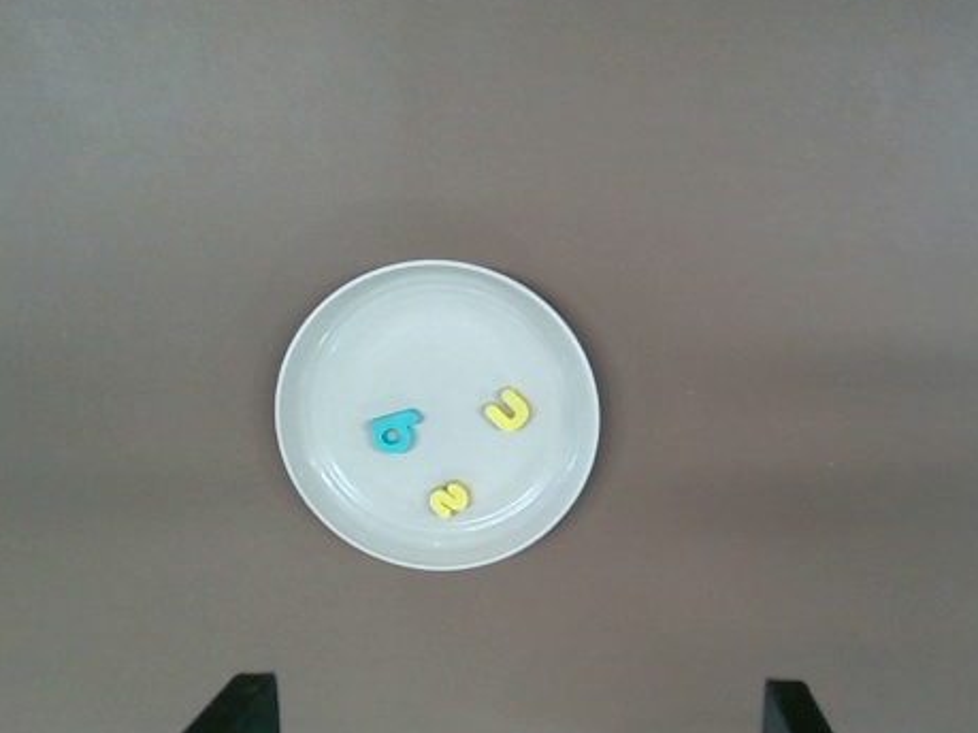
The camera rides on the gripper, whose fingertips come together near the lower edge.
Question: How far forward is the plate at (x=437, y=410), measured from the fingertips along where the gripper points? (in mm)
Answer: 371 millimeters

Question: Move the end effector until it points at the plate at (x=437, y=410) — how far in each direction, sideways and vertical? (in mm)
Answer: Left 79 millimeters; up 9 millimeters

